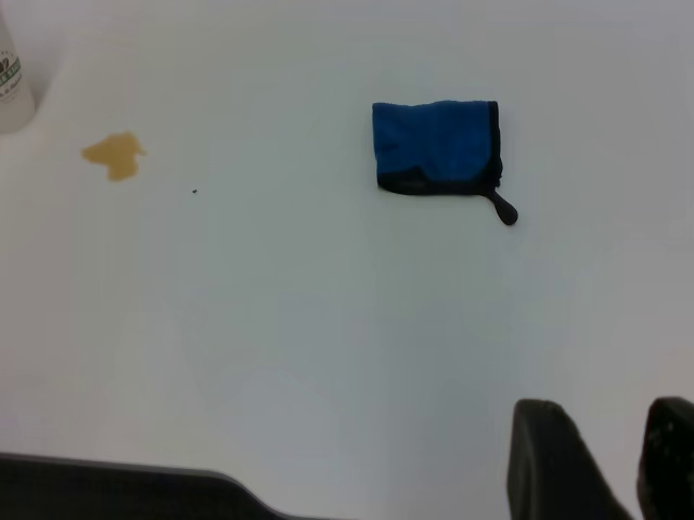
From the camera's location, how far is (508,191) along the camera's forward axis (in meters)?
0.590

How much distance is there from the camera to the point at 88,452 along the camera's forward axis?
47.2 cm

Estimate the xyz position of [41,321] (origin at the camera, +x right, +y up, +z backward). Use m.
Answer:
(-0.236, -0.044, -0.525)

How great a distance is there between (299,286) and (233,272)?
2.24 inches

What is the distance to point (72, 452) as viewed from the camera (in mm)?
472

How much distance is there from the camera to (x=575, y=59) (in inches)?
26.58

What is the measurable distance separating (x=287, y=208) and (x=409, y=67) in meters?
0.209

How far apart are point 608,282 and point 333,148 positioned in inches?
10.50

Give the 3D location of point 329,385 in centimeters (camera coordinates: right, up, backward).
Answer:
(-0.9, -9.0, -49.6)

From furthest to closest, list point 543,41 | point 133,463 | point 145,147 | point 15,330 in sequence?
point 543,41 → point 145,147 → point 15,330 → point 133,463

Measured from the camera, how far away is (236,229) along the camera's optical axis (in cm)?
56.9

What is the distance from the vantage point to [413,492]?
1.498ft

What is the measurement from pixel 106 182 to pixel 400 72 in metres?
0.304

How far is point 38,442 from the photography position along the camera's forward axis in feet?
1.560

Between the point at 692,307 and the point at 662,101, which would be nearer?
the point at 692,307

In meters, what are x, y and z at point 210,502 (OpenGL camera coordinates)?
(-0.089, -0.161, -0.453)

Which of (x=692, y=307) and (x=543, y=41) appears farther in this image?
(x=543, y=41)

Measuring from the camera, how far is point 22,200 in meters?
0.584

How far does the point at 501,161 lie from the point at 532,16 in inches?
8.26

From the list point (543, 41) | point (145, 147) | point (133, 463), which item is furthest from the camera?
point (543, 41)

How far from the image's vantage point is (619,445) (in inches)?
18.63

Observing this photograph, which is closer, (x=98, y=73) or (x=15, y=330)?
(x=15, y=330)

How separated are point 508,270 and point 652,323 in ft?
0.382
